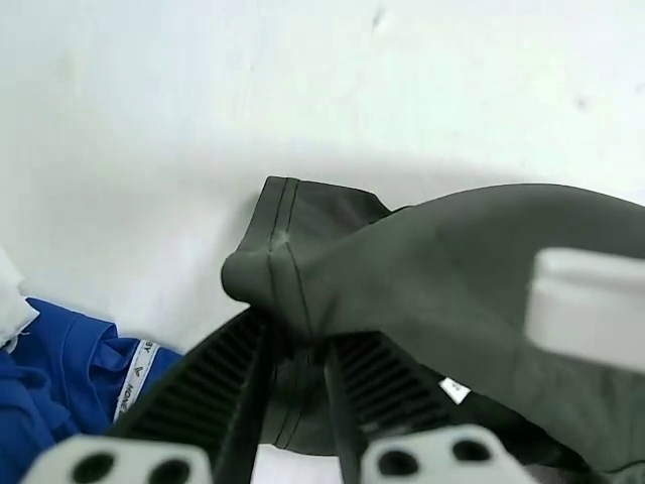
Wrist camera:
Estimate the depth separation of the crumpled blue shirt near (56, 378) relative to the surface at (140, 436). 16.4 cm
Not the pixel distance, the real one: how far is the white table near (152, 101) from the crumpled blue shirt near (56, 378)? 17.0 cm
Please report the distance between the lens and the white table near (152, 101). 28.7 cm
